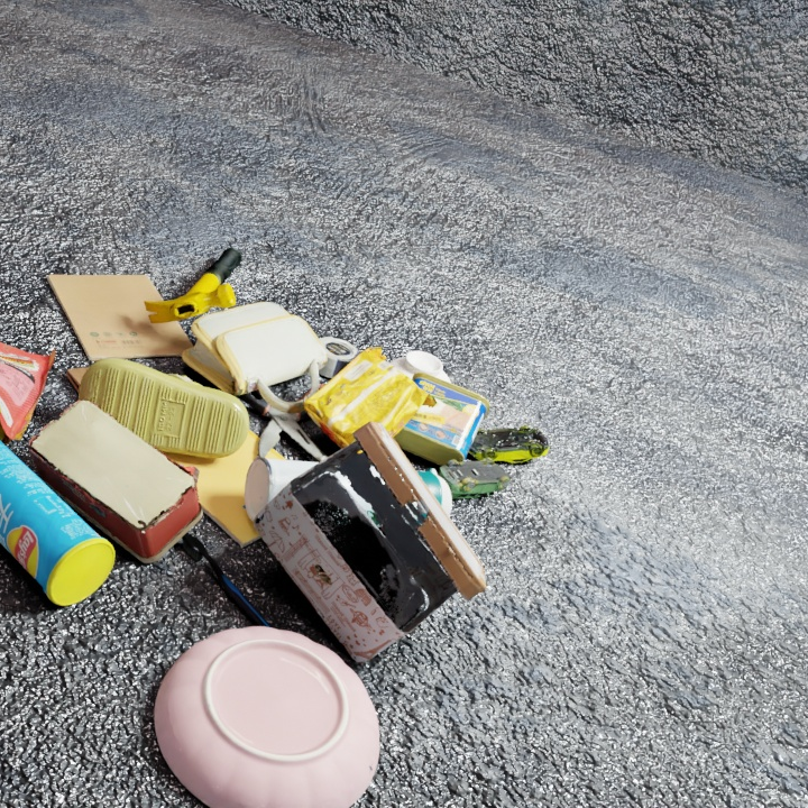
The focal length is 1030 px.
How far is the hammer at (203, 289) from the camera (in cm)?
143.0
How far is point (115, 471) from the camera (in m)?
0.979
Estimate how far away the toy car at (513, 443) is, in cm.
129.3
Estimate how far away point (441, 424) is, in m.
1.224
